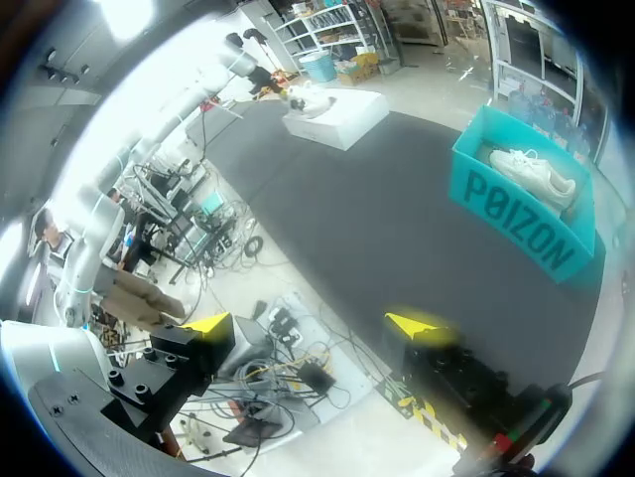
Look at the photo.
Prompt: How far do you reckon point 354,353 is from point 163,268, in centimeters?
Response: 273.5

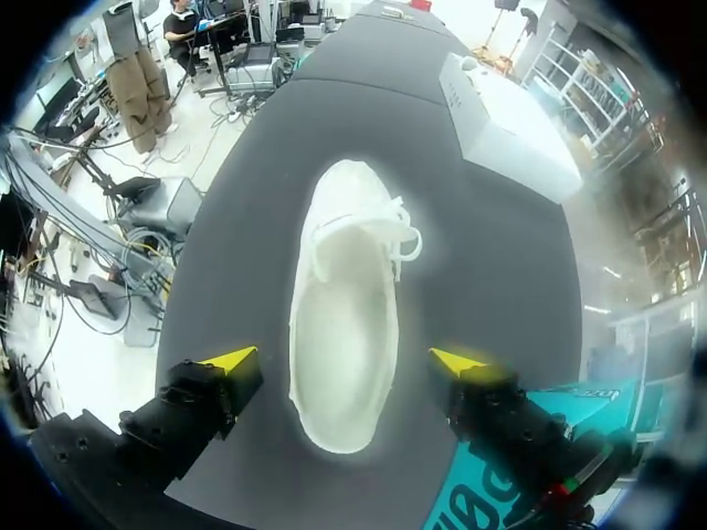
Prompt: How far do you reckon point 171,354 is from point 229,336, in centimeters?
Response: 9.2

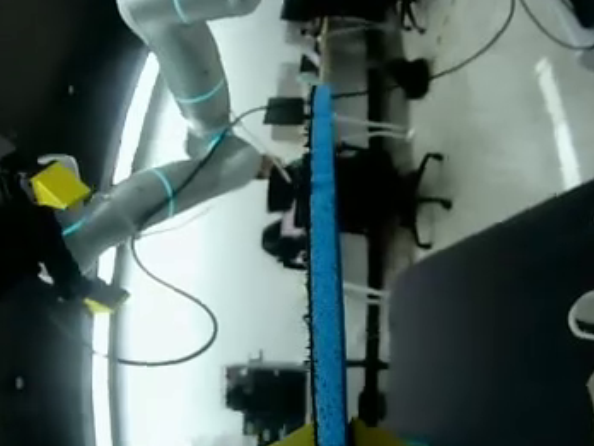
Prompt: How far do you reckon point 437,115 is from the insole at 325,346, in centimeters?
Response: 261.6

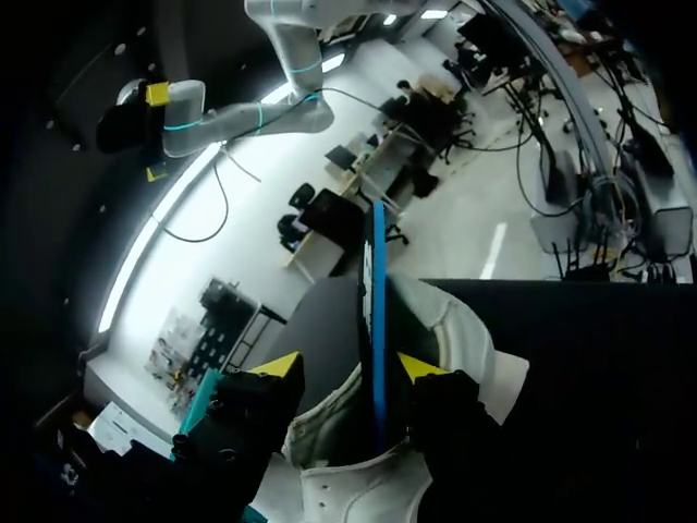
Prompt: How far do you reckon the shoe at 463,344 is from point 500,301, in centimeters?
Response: 10.0

